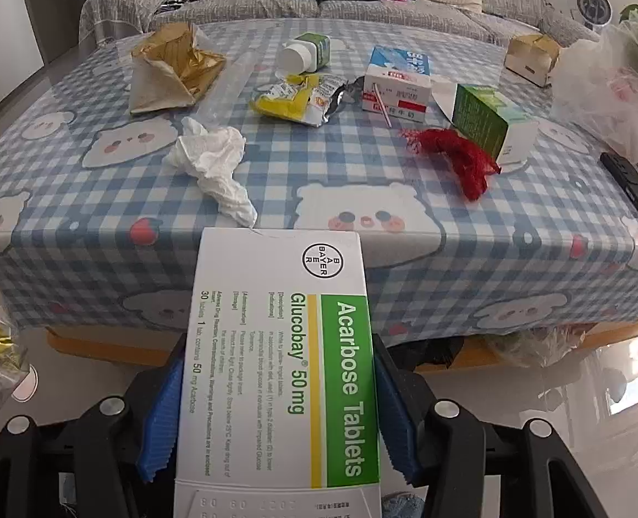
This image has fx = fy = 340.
Question: camera to the checked tablecloth at (330,163) distance pls
Report lengths in millimeters. Answer in a sentence.
Answer: The distance from the camera to the checked tablecloth at (330,163) is 256 millimeters.

Question: camera to the crumpled tissue at (214,158) distance pls
Report lengths in millimeters. Answer in a sentence.
Answer: The distance from the camera to the crumpled tissue at (214,158) is 218 millimeters.

Question: camera to the green carton at (492,125) distance pls
Report lengths in millimeters. Answer in a sentence.
Answer: The distance from the camera to the green carton at (492,125) is 255 millimeters.

Question: camera to the white pill bottle at (305,53) distance pls
Report lengths in millimeters. Answer in a sentence.
Answer: The distance from the camera to the white pill bottle at (305,53) is 339 millimeters.

Question: camera to the yellow snack wrapper at (297,100) distance pls
Report lengths in millimeters. Answer in a sentence.
Answer: The distance from the camera to the yellow snack wrapper at (297,100) is 280 millimeters.

Question: camera to the point at (533,248) distance pls
Report lengths in millimeters. Answer in a sentence.
Answer: The distance from the camera to the point at (533,248) is 224 millimeters.

